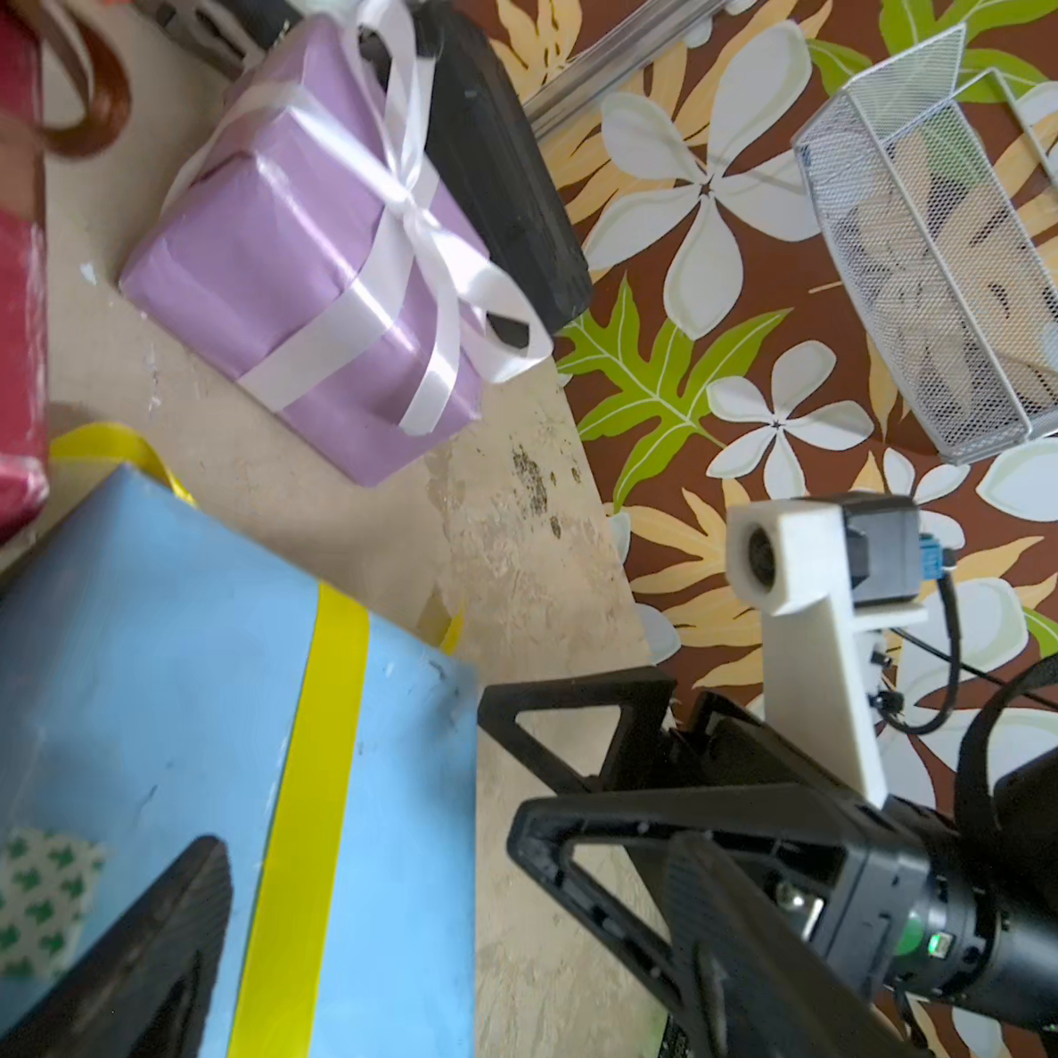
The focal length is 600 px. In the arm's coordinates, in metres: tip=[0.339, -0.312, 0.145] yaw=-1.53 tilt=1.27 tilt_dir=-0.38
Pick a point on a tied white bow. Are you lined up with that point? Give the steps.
Tied white bow: pixel (412, 239)
Going straight down, the gripper lands at: (252, 889)
Offset right in the image ~ 0.018 m
Offset up in the image ~ 0.222 m
Image right, in the arm's axes = (cos(yaw), sin(yaw)) = (cos(-1.53), sin(-1.53)) = (0.041, -0.999)
Image up, in the arm's axes = (-sin(yaw), cos(yaw)) = (0.999, 0.041)
Move = offset right * image right + offset up * image up = 0.018 * (0.041, -0.999) + 0.222 * (0.999, 0.041) = (0.223, -0.009) m
New position = tip + move = (0.339, -0.312) + (0.223, -0.009) = (0.562, -0.321) m
Length of the move = sqrt(0.223**2 + (-0.009)**2) = 0.223 m
Lined up (within 0.02 m)? 0.223 >= 0.02, so no
